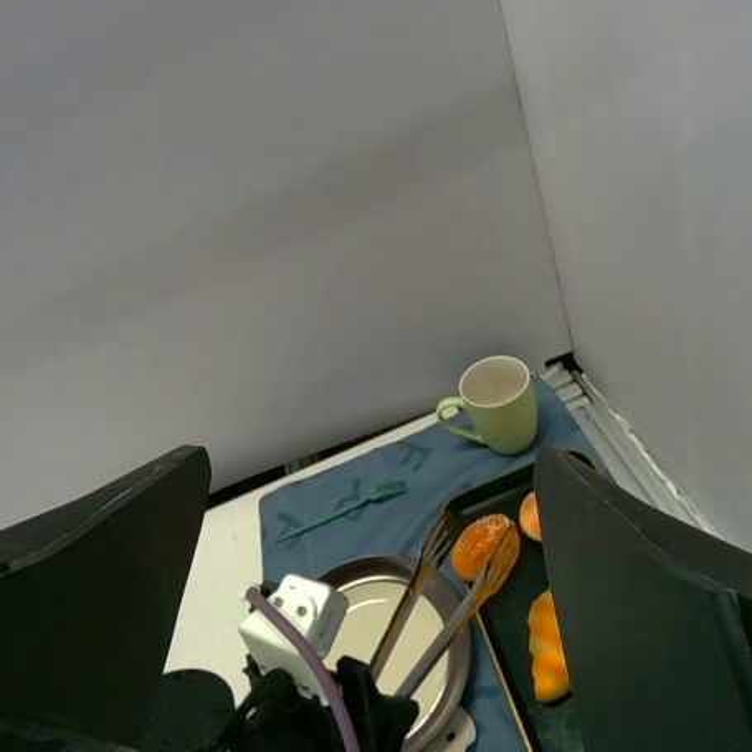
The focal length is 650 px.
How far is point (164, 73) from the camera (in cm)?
56.2
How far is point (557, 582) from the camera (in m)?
0.132
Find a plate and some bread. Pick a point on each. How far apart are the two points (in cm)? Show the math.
Plate: at (372, 584), depth ~ 70.7 cm
Bread: at (546, 642), depth ~ 57.6 cm
Offset in the image plane ~ 16.0 cm
Depth offset = 70.7 - 57.6 = 13.1 cm
Straight-line distance = sqrt(offset in the image plane**2 + depth offset**2) = sqrt(16.0**2 + 13.1**2) = 20.7 cm
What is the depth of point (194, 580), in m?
0.816
